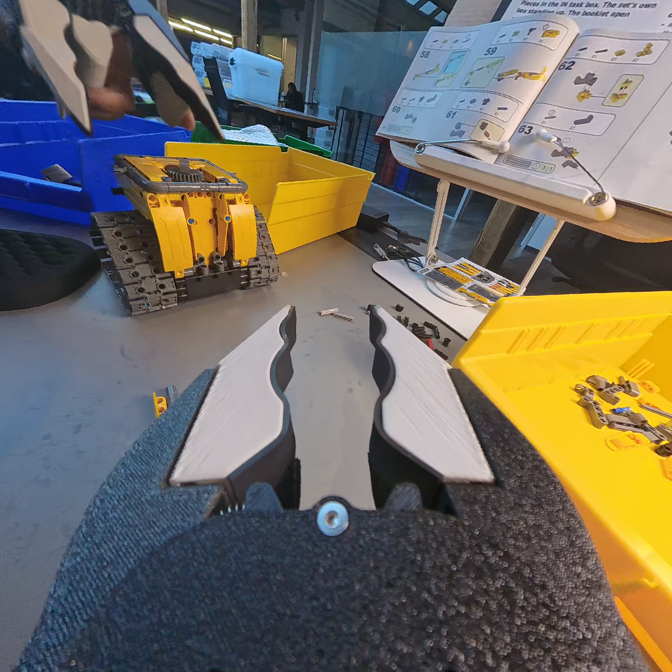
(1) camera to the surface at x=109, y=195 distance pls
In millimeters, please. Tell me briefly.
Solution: It's about 370 mm away.
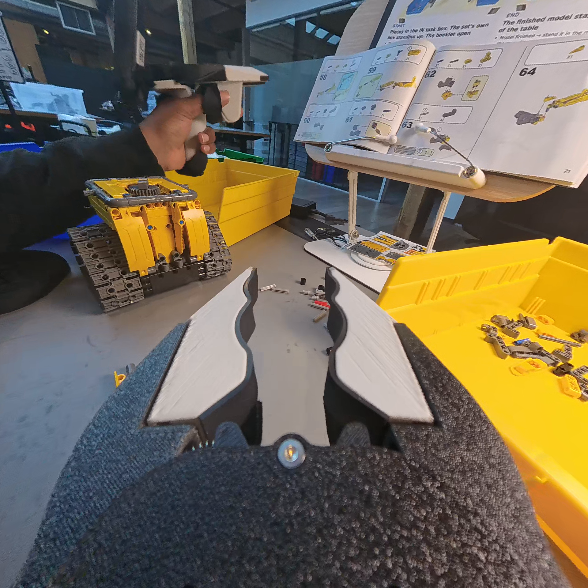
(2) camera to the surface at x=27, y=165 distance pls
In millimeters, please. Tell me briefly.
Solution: It's about 271 mm away.
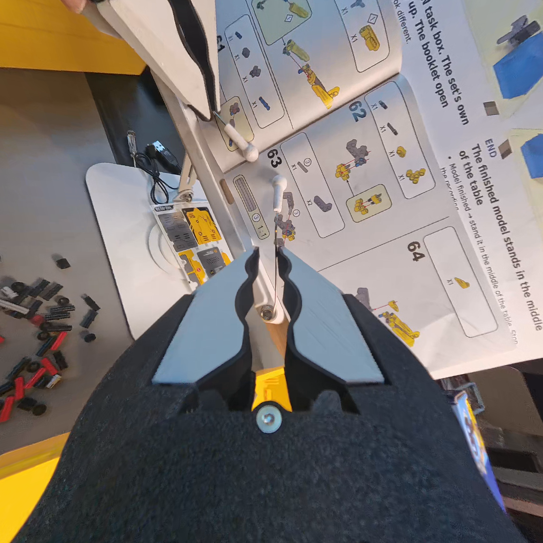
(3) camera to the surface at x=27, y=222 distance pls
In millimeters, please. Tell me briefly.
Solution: It's about 207 mm away.
